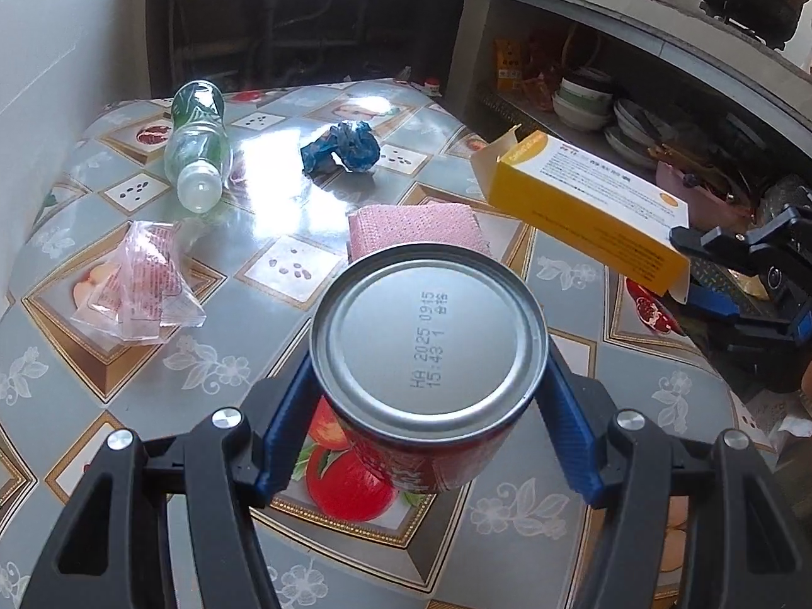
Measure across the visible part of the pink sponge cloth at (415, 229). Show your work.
Physical span ≈ 10.5 cm
Edges: (349, 232), (479, 228)
Span in the image = sqrt((479 - 349)^2 + (232 - 228)^2) = 130 px
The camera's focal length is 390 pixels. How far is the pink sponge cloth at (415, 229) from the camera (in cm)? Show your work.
Depth = focal length * physical span / span in the image = 390 * 10.5 / 130 = 31.5 cm
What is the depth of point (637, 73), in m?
1.082
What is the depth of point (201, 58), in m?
1.224
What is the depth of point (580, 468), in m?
0.069
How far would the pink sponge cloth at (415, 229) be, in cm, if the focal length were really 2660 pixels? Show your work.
Depth = focal length * physical span / span in the image = 2660 * 10.5 / 130 = 214.8 cm
